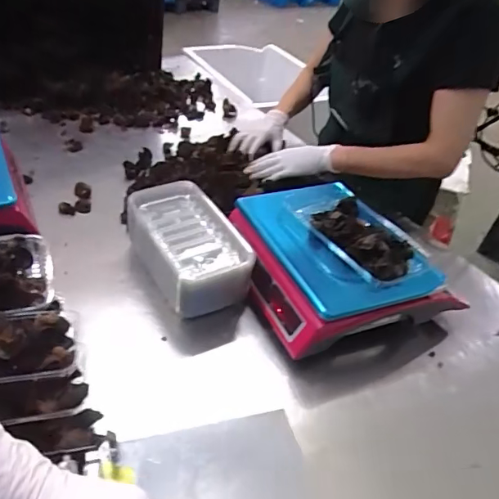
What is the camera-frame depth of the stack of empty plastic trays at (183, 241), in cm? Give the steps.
Edges: (148, 188), (229, 306)
Physical span across the view ≈ 24.9 cm
Span in the image = sqrt((229 - 148)^2 + (306 - 188)^2) = 143 px
Focal length ≈ 480 px
Distance from the camera = focal length * physical span / span in the image = 480 * 24.9 / 143 = 83.6 cm
